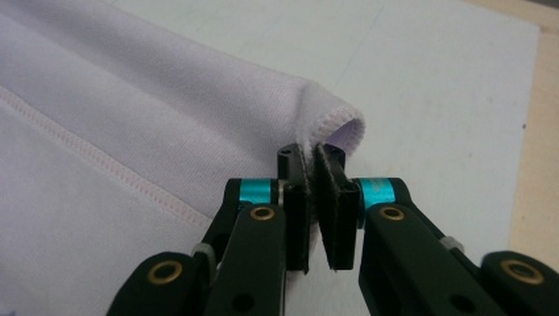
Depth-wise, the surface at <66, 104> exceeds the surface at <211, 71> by 3 centimetres.
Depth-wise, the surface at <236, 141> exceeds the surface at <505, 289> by 10 centimetres.
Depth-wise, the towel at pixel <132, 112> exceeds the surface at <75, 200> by 2 centimetres.
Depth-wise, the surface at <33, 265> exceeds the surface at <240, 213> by 5 centimetres.
